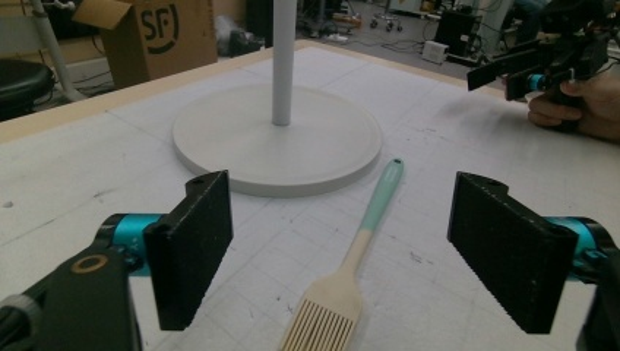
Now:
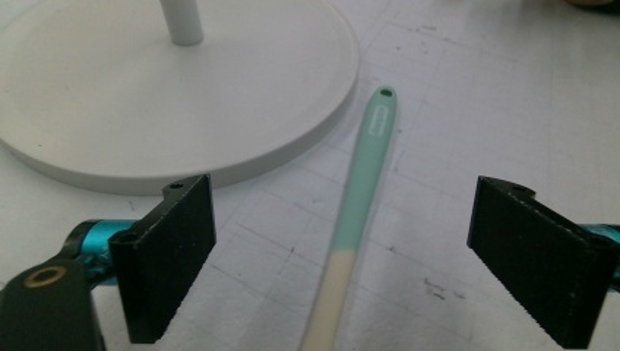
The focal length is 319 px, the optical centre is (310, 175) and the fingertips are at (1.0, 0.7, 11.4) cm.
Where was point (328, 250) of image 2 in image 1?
[356, 232]
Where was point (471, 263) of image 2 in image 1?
[439, 249]
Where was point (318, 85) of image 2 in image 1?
[355, 152]
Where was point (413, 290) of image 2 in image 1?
[403, 256]
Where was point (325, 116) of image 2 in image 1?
[358, 168]
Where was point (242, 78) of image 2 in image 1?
[311, 145]
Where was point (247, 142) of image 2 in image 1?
[313, 175]
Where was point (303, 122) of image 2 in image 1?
[346, 169]
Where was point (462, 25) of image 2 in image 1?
[454, 130]
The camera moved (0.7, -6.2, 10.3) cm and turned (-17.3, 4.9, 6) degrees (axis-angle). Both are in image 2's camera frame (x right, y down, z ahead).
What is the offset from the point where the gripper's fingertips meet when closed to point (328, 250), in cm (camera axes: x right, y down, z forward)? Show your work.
Match in image 1: (356, 232)
Lens distortion: small
With the camera's turn undone = (356, 232) rotated by (17.3, -4.9, -6) degrees = (329, 131)
Shift in y = 131 - 250 = -119 px
Pixels from centre = 131 - 175 = -44 px
Depth = (focal length * move down - pixels from centre * move ahead) / shift = (319 * (-6.2) - (-44) * 10.3) / (-119) = (-1977.8 - (-453.2)) / (-119) = -1524.6 / (-119) = 12.8 cm
Right of the camera = (x - centre x) * depth / focal length = (328 - 310) * 12.8 / 319 = 0.7 cm
Down from the camera = (y - centre y) * depth / focal length = (250 - 175) * 12.8 / 319 = 3.0 cm
From the fingertips = (right, down, depth) - fingertips = (0.7, 3.0, 12.8) - (1.0, 0.7, 11.4) = (-0.3, 2.3, 1.4) cm
Would the fingertips close on that exact spot? no
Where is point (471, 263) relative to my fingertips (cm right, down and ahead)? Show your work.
Match in image 1: (439, 249)
Lens distortion: small
With the camera's turn undone = (439, 249) rotated by (17.3, -4.9, -6) degrees = (408, 139)
Shift in y = 139 - 263 = -124 px
Pixels from centre = 139 - 175 = -36 px
Depth = (focal length * move down - pixels from centre * move ahead) / shift = (319 * (-6.2) - (-36) * 10.3) / (-124) = (-1977.8 - (-370.8)) / (-124) = -1607 / (-124) = 13.0 cm
Right of the camera = (x - centre x) * depth / focal length = (471 - 310) * 13.0 / 319 = 6.6 cm
Down from the camera = (y - centre y) * depth / focal length = (263 - 175) * 13.0 / 319 = 3.6 cm
From the fingertips = (right, down, depth) - fingertips = (6.6, 3.6, 13.0) - (1.0, 0.7, 11.4) = (5.6, 2.9, 1.6) cm
Would the fingertips close on that exact spot? no
